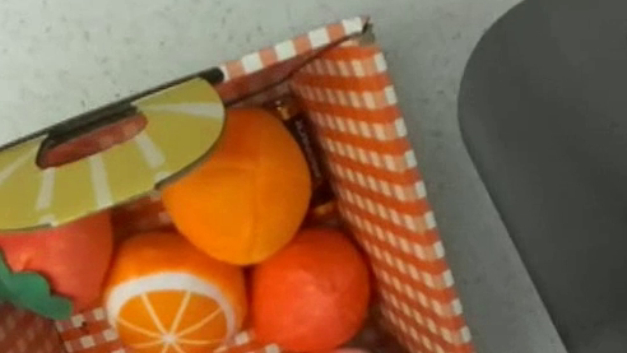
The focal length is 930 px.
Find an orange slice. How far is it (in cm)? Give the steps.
Location: (173, 297)
Edge pixels: (103, 296), (245, 296)
Apparent span = 245 - 103 = 142 px
Real span ~ 5.4 cm
Distance from the camera = focal length * real span / apparent span = 930 * 5.4 / 142 = 35.4 cm
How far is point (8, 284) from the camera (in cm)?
33.9
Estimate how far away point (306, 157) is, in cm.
36.9
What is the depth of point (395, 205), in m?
0.308
